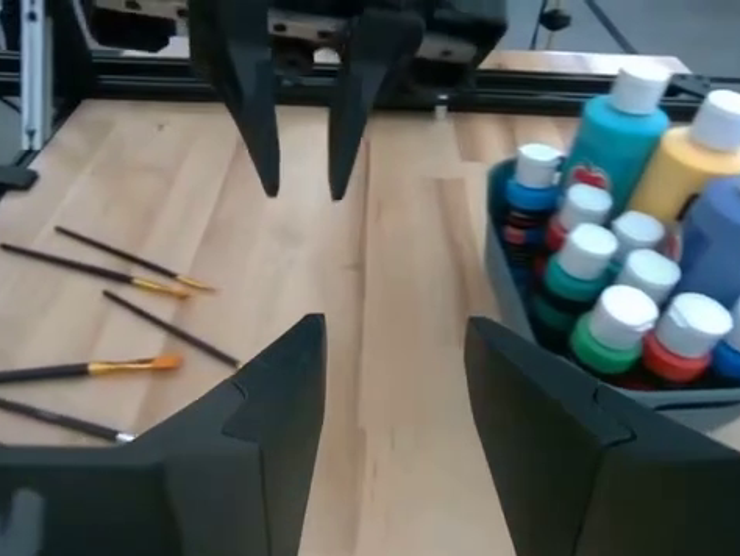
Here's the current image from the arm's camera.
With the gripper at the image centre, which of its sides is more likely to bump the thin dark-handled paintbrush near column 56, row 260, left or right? left
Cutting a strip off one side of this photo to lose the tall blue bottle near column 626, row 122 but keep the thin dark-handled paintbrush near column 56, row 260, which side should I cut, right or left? right
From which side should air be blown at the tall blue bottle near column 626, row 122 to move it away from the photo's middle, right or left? left
